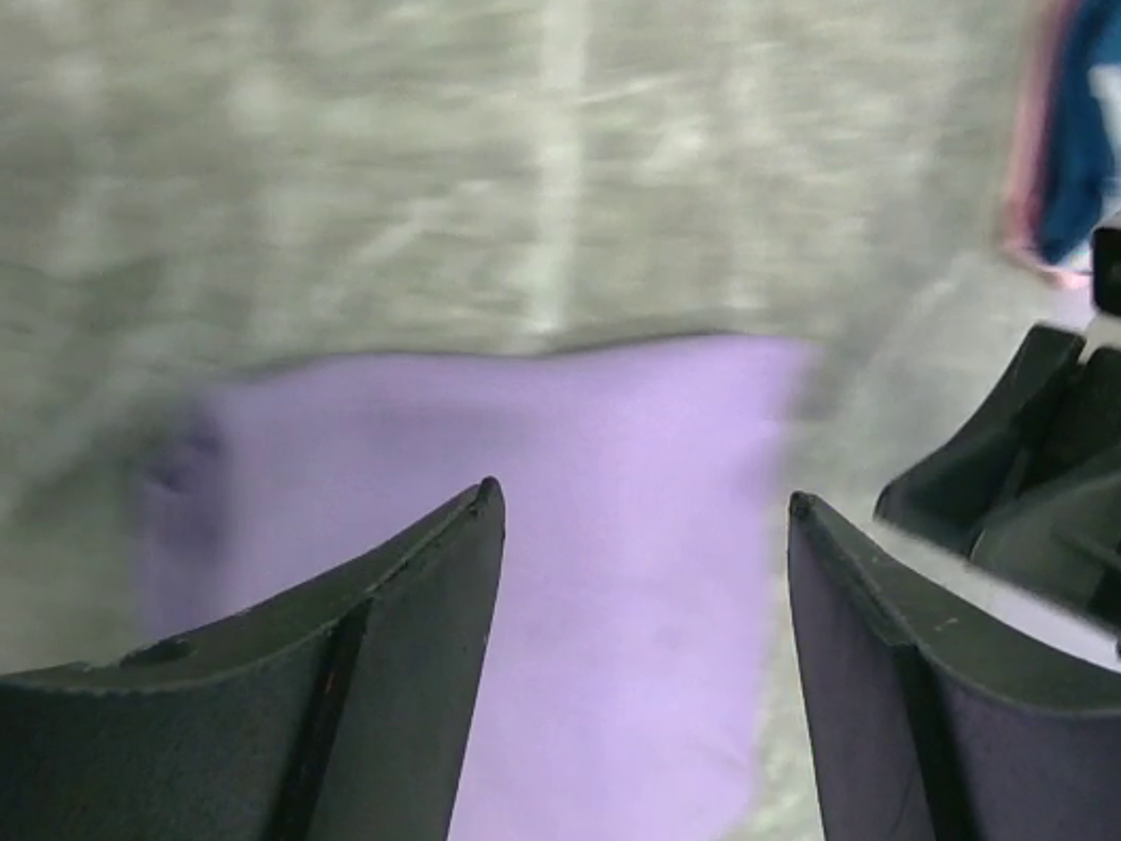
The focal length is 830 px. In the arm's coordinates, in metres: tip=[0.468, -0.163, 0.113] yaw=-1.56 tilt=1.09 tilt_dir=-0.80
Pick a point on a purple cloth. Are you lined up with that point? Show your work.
Purple cloth: pixel (610, 765)
Going straight down, the gripper lands at: (339, 426)
Offset right in the image ≈ 0.107 m
Offset up in the image ≈ -0.161 m
Image right, in the arm's axes = (cos(yaw), sin(yaw)) = (cos(-1.56), sin(-1.56)) = (0.011, -1.000)
Image up, in the arm's axes = (-sin(yaw), cos(yaw)) = (1.000, 0.011)
Move = offset right * image right + offset up * image up = 0.107 * (0.011, -1.000) + (-0.161) * (1.000, 0.011) = (-0.160, -0.109) m
New position = tip + move = (0.468, -0.163) + (-0.160, -0.109) = (0.308, -0.272) m
Length of the move = sqrt((-0.160)^2 + (-0.109)^2) = 0.194 m
Lined up (within 0.02 m)? 0.194 >= 0.02, so no
